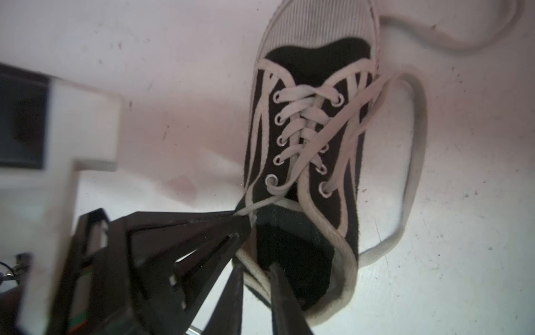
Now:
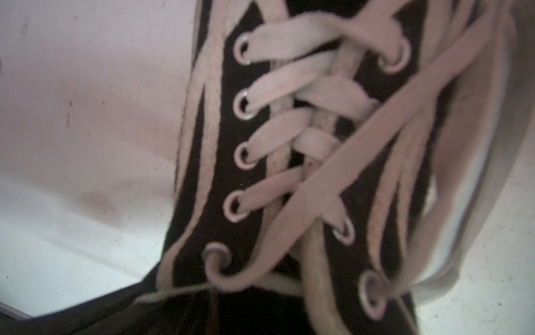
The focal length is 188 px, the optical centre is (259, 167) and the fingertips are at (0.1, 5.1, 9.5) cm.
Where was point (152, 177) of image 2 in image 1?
[212, 170]
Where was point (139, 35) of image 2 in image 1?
[214, 90]
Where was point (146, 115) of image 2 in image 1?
[212, 133]
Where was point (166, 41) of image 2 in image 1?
[229, 93]
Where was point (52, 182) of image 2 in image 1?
[148, 173]
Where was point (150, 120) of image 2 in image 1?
[215, 135]
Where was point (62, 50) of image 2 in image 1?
[169, 97]
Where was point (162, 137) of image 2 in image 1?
[221, 145]
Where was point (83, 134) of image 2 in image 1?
[172, 144]
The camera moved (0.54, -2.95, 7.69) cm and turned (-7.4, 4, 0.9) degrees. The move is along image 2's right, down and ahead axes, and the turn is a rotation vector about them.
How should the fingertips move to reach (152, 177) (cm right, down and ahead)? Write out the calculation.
Same point in image 1: (212, 170)
Lens distortion: small
Without the rotation = (212, 170) rotated by (7.4, -4, -0.9) degrees = (197, 146)
Shift in x = 197 − 152 = 45 px
Pixels from centre = 197 − 259 = -62 px
Depth = (focal length × move right − pixels from centre × move ahead) / shift = (188 × 0.54 − (-62) × 7.69) / 45 = (101.52 − (-476.78)) / 45 = 578.3 / 45 = 12.9 cm
Right of the camera = (x − centre x) × depth / focal length = (152 − 259) × 12.9 / 188 = -7.3 cm
Down from the camera = (y − centre y) × depth / focal length = (177 − 167) × 12.9 / 188 = 0.7 cm
From the fingertips = (right, down, depth) − fingertips = (-7.3, 0.7, 12.9) − (0.1, 5.1, 9.5) = (-7.4, -4.4, 3.4) cm
Would the fingertips close on that exact spot? no
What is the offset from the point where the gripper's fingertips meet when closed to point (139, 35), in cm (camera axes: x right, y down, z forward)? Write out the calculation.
Same point in image 1: (214, 90)
Lens distortion: small
Without the rotation = (214, 90) rotated by (7.4, -4, -0.9) degrees = (195, 59)
Shift in x = 195 − 139 = 56 px
Pixels from centre = 195 − 259 = -64 px
Depth = (focal length × move right − pixels from centre × move ahead) / shift = (188 × 0.54 − (-64) × 7.69) / 56 = (101.52 − (-492.16)) / 56 = 593.68 / 56 = 10.6 cm
Right of the camera ≈ -6.8 cm
Down from the camera ≈ -7.0 cm
From the fingertips = (right, down, depth) − fingertips = (-6.8, -7.0, 10.6) − (0.1, 5.1, 9.5) = (-6.9, -12.1, 1.1) cm
Would the fingertips close on that exact spot? no
